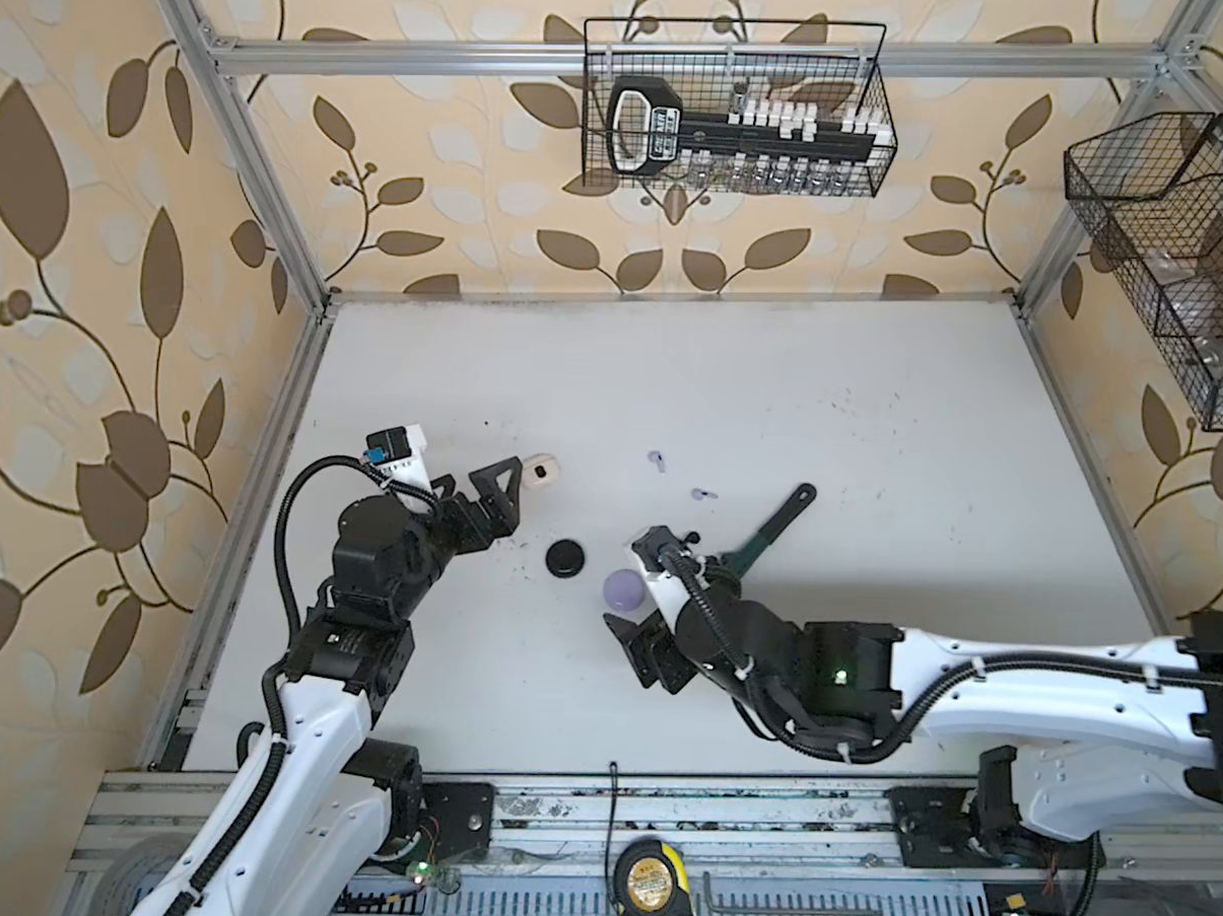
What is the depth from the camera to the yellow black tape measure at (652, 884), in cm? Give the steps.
Actual span ≈ 7.4 cm
Edges: (612, 884), (692, 884)
Span in the image = 692 - 612 = 80 px
Focal length ≈ 750 px
Distance = focal length · actual span / span in the image = 750 · 7.4 / 80 = 69.4 cm
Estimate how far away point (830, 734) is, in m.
0.538
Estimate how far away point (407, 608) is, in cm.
65.2
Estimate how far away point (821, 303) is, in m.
1.217
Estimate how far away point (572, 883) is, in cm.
72.2
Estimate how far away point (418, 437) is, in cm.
71.9
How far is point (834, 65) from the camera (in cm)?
92.2
